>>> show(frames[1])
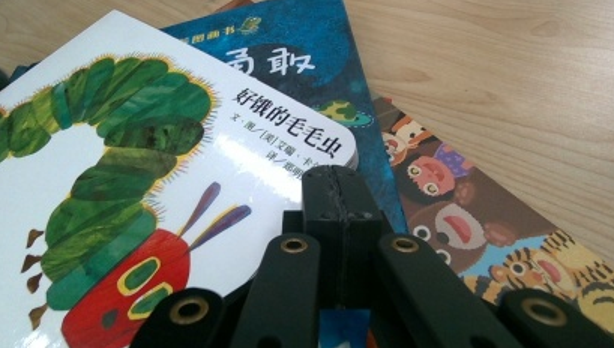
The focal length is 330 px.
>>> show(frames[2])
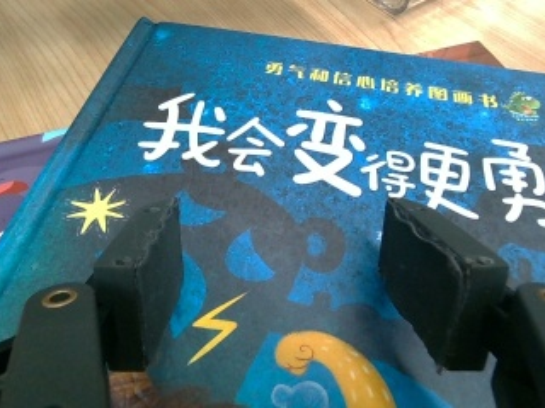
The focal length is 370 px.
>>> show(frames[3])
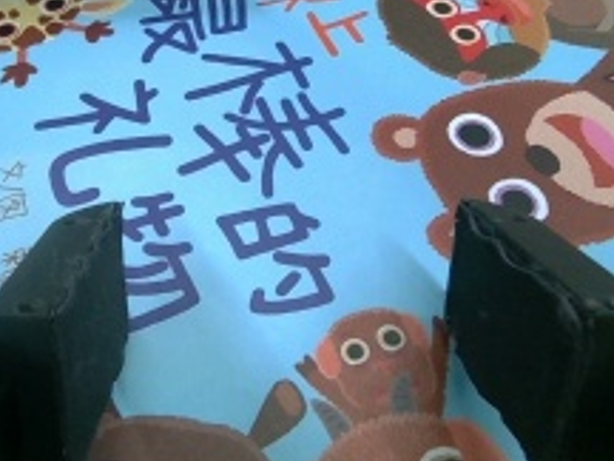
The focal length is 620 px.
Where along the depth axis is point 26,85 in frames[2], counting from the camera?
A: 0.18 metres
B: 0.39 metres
A
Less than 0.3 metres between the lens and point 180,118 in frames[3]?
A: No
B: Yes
B
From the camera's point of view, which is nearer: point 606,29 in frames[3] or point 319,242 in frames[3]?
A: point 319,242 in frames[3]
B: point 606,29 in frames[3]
A
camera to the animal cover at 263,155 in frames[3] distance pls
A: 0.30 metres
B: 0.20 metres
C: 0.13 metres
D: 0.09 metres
C
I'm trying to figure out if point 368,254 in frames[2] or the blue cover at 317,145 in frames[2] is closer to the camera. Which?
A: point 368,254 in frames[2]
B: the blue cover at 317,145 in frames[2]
A
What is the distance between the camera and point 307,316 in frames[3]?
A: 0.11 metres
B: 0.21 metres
A
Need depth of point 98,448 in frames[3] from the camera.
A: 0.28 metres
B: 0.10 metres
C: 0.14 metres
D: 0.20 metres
B
